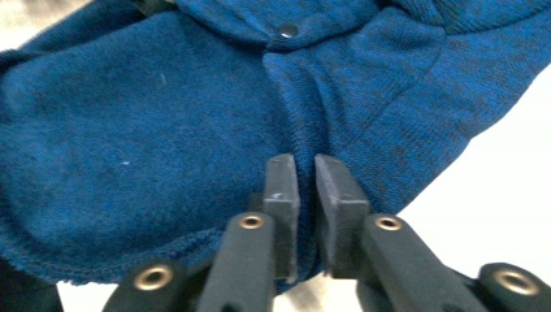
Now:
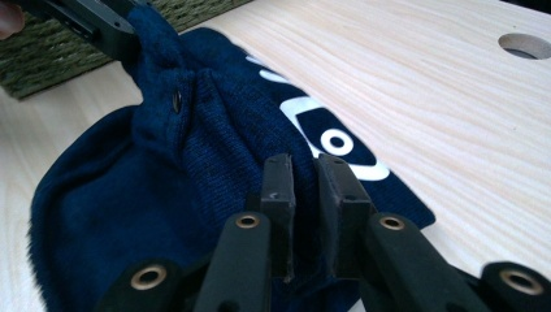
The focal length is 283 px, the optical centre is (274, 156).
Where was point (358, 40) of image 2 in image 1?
out of view
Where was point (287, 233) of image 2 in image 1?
on the gripper
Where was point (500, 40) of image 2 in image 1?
out of view
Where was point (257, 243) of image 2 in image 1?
on the gripper
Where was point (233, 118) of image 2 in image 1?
moved
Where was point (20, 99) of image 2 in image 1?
out of view
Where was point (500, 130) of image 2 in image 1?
out of view
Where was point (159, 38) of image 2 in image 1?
moved
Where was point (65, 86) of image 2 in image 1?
out of view
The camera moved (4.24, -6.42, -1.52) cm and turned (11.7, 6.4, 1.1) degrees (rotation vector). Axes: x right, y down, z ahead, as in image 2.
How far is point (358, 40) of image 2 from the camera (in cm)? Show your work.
Same point in image 1: out of view, so can't triangulate
Estimated depth ~ 31.1 cm
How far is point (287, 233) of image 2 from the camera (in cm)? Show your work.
Same point in image 1: it moves with the camera, so can't triangulate
Estimated depth ~ 7.3 cm
